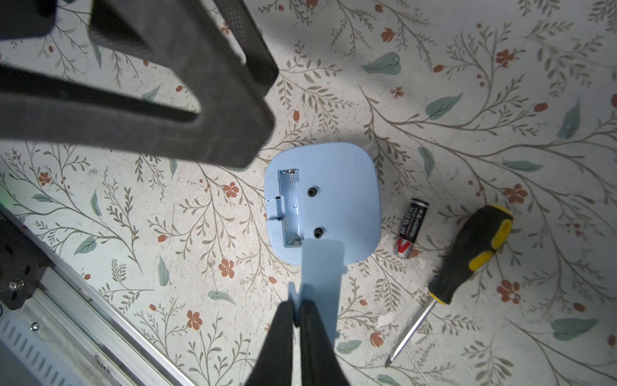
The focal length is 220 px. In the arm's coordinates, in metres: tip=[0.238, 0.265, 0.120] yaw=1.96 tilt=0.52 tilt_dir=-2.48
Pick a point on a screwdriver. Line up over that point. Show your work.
Screwdriver: at (485, 231)
Spot straight below the gripper: (300, 312)
Offset right in the picture ≈ 0.127 m
Offset up in the picture ≈ 0.026 m
Picture right, in the arm's axes = (cos(yaw), sin(yaw)) = (cos(1.96), sin(1.96)) = (-0.379, 0.925)
Picture up, in the arm's axes = (-sin(yaw), cos(yaw)) = (-0.925, -0.379)
Move = offset right · picture right + offset up · picture up = 0.127 · (-0.379, 0.925) + 0.026 · (-0.925, -0.379) = (-0.072, 0.108) m
New position = tip + move = (0.238, 0.265) + (-0.072, 0.108) = (0.166, 0.373) m
Length of the move = √((-0.072)² + 0.108²) = 0.130 m
Lined up before the move (within 0.02 m)? 0.130 ≥ 0.02, so no
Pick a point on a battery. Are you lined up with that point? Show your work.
Battery: at (408, 235)
Spot straight below the gripper: (300, 312)
Offset right in the picture ≈ 0.076 m
Offset up in the picture ≈ 0.019 m
Picture right, in the arm's axes = (cos(yaw), sin(yaw)) = (cos(1.96), sin(1.96)) = (-0.379, 0.925)
Picture up, in the arm's axes = (-sin(yaw), cos(yaw)) = (-0.925, -0.379)
Move = offset right · picture right + offset up · picture up = 0.076 · (-0.379, 0.925) + 0.019 · (-0.925, -0.379) = (-0.046, 0.063) m
New position = tip + move = (0.238, 0.265) + (-0.046, 0.063) = (0.192, 0.328) m
Length of the move = √((-0.046)² + 0.063²) = 0.078 m
Lined up (within 0.02 m)? 0.078 ≥ 0.02, so no
